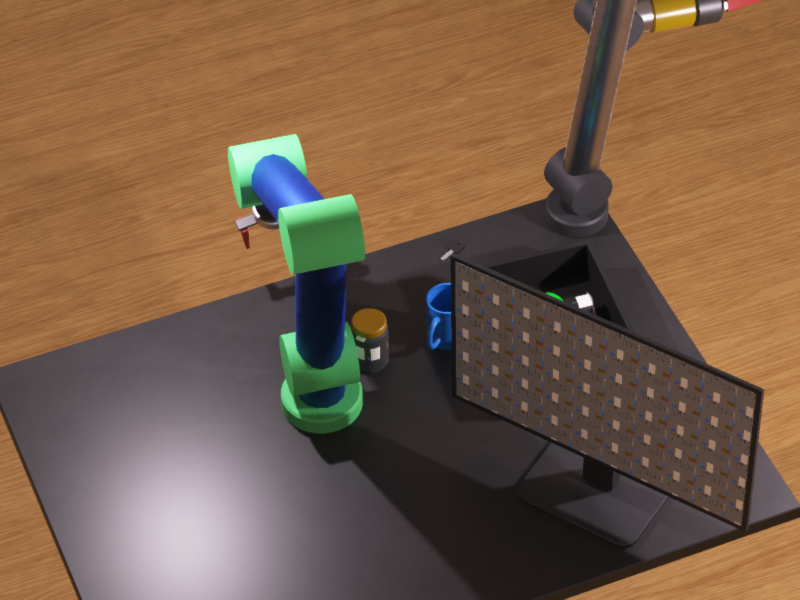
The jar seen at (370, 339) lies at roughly 4.68 meters from the camera.
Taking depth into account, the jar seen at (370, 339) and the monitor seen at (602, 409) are 0.48 meters apart.
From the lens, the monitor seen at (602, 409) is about 4.40 meters away.
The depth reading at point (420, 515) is 4.53 meters.
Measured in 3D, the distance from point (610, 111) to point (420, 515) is 0.79 meters.
